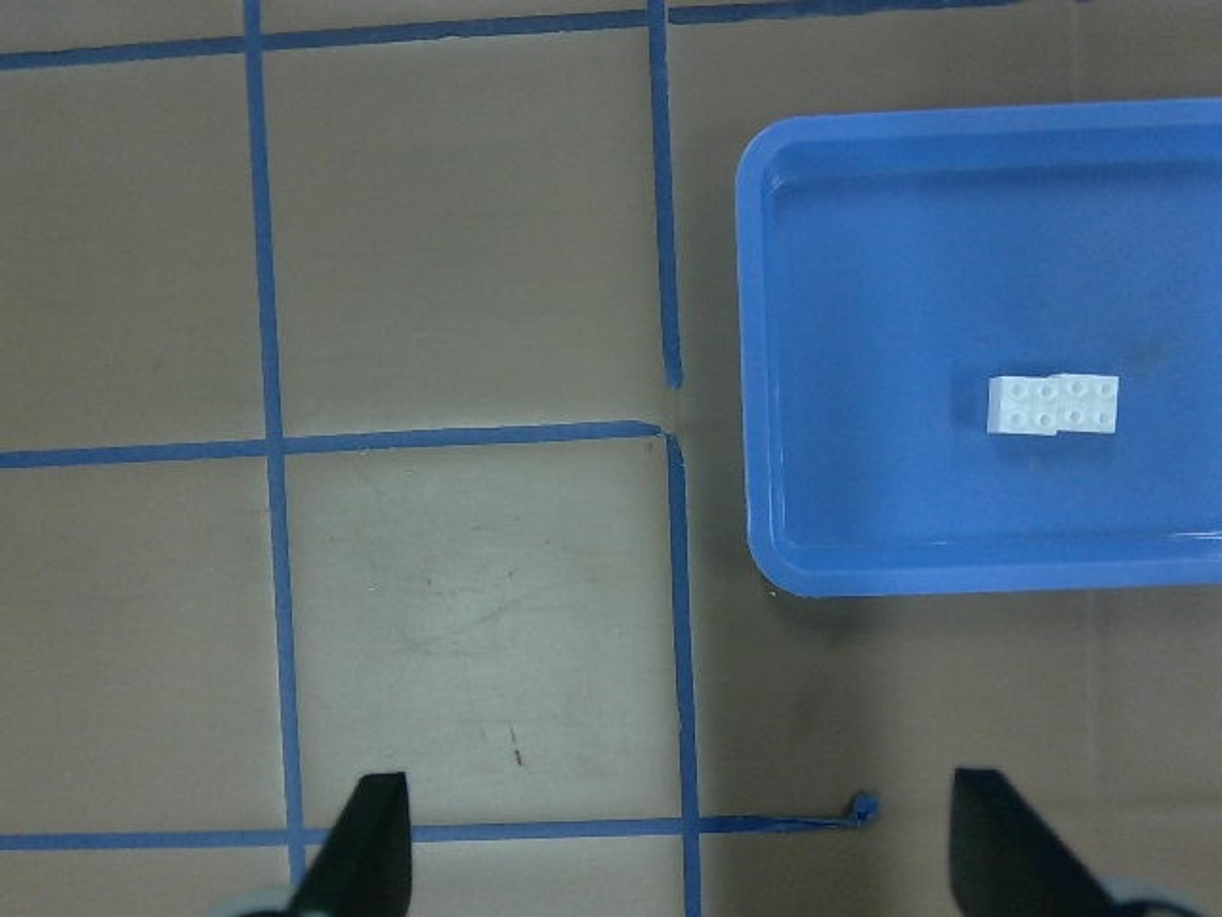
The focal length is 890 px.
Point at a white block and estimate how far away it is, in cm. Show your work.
Location: (1020, 400)
Edge pixels: (990, 405), (1056, 405)
Span in pixels = 1056 − 990 = 66 px
Real span ≈ 3.6 cm
Depth = focal length × real span ÷ span in pixels = 890 × 3.6 ÷ 66 = 48.5 cm
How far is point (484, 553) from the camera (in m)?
0.535
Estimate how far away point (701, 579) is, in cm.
53.0
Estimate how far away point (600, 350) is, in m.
0.529
